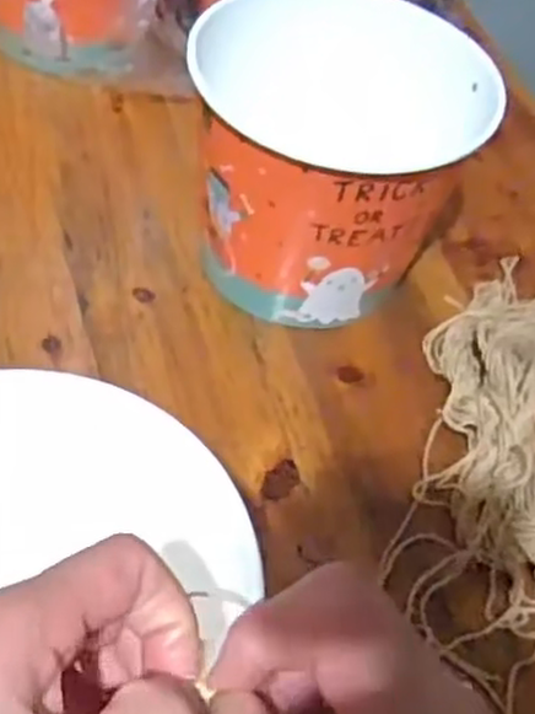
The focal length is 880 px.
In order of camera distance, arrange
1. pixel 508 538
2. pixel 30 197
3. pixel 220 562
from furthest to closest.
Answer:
pixel 30 197
pixel 508 538
pixel 220 562

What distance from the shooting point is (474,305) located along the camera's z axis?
550 millimetres

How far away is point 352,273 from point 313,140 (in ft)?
0.289

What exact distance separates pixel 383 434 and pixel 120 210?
0.227 m

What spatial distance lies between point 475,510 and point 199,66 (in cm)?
26.4

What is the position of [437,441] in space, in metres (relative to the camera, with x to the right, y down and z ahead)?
(0.091, 0.046, 0.483)

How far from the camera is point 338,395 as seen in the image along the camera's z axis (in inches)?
19.77

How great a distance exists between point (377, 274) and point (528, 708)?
0.766 feet

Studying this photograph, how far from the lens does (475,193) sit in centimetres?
62.4

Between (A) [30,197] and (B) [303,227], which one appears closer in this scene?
(B) [303,227]

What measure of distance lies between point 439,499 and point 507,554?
4.8 centimetres

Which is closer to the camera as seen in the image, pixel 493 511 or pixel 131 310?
pixel 493 511

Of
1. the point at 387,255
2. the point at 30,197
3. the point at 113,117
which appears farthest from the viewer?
the point at 113,117

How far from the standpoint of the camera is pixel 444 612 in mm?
427

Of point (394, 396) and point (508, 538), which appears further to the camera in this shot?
point (394, 396)

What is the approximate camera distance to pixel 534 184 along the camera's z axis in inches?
25.25

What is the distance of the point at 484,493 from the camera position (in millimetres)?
445

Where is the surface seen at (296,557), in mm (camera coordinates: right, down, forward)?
(14, 100, 441)

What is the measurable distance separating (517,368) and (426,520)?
0.102m

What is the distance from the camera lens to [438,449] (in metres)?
0.480

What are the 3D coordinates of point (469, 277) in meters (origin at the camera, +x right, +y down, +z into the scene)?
(0.130, -0.052, 0.582)

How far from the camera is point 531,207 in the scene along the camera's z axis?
0.630 metres

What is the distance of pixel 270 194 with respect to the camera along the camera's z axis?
17.85 inches
